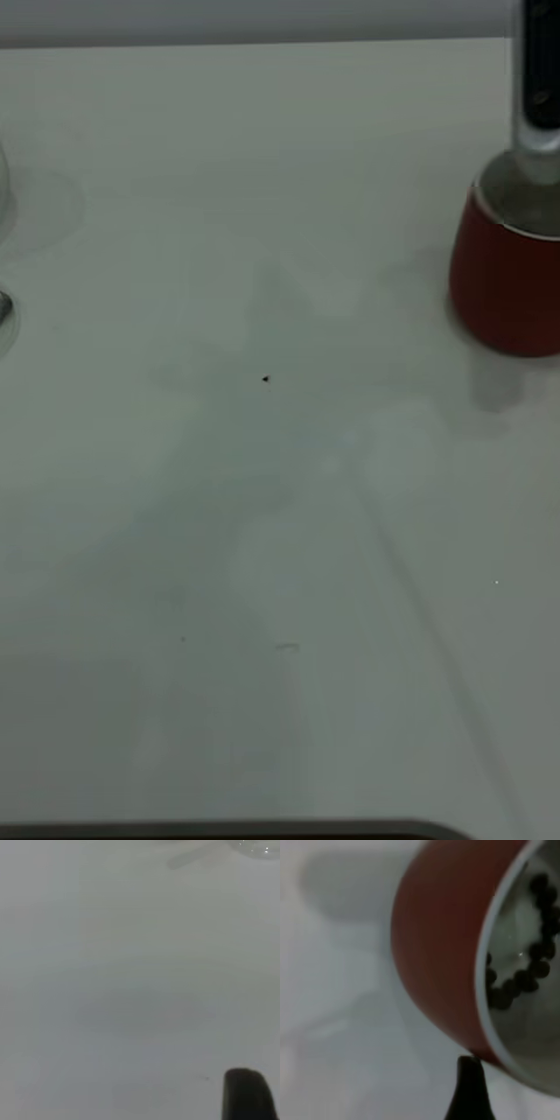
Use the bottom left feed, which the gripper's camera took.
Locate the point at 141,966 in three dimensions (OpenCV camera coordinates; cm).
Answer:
(0.2, -1.1, 50.9)

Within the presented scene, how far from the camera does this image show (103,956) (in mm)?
515

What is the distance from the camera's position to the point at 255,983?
501 millimetres

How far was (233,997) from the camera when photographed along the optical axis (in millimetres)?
495

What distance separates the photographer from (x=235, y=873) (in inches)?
21.55

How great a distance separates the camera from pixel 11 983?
1.658ft

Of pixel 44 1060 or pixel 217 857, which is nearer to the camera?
pixel 44 1060

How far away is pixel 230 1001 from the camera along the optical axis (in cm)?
49.4

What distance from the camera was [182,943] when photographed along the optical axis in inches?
20.39

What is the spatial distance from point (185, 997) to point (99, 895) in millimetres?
124

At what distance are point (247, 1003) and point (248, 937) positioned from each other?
0.202ft

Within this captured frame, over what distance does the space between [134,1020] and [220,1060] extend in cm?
7.5

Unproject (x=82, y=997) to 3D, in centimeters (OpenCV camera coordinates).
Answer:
(-4.7, 1.5, 49.8)

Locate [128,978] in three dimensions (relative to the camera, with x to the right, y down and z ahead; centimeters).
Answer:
(-1.0, -0.2, 50.5)

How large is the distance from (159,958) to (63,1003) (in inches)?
3.49

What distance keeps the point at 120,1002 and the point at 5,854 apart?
184 millimetres

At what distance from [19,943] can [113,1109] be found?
16.4cm

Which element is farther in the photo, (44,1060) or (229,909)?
(229,909)

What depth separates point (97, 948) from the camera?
51.8cm

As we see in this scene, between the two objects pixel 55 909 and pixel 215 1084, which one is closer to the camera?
pixel 215 1084

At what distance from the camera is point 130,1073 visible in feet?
1.542
